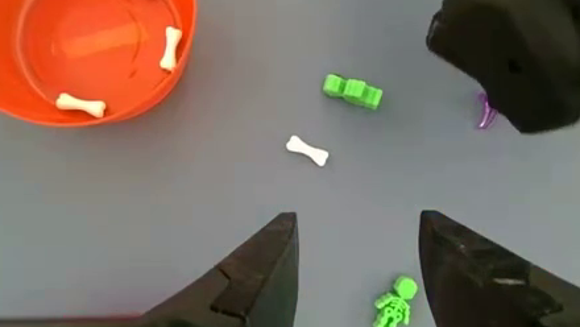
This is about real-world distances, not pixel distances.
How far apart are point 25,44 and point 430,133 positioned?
239 mm

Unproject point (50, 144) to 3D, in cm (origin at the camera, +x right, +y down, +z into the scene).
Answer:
(-13.3, -1.1, 24.7)

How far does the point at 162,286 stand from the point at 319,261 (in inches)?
3.51

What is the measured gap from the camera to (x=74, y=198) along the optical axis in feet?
0.805

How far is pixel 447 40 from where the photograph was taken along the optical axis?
0.153 metres

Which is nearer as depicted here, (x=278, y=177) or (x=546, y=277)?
(x=546, y=277)

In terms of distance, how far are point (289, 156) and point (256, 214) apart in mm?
39

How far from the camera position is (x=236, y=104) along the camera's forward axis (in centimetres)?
25.7

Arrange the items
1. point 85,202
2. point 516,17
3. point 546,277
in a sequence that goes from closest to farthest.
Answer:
point 546,277, point 516,17, point 85,202

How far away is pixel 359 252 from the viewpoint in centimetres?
25.3

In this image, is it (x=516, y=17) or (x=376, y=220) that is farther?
(x=376, y=220)

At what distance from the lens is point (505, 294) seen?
2.52 inches

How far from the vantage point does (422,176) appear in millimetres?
261

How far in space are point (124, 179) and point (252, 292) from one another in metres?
0.201

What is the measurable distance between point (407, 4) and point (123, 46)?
17.6cm

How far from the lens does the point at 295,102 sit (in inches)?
10.23

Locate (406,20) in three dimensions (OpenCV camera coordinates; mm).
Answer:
(75, -92, 271)

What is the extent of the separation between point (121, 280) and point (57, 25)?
5.82 inches

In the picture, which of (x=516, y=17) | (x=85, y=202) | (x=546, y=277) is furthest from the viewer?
(x=85, y=202)

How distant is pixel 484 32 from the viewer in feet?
0.465

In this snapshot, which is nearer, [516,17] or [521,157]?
[516,17]

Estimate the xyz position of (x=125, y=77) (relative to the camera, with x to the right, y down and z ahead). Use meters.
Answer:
(-0.093, -0.049, 0.251)

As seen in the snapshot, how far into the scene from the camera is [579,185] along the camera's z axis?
0.268 meters
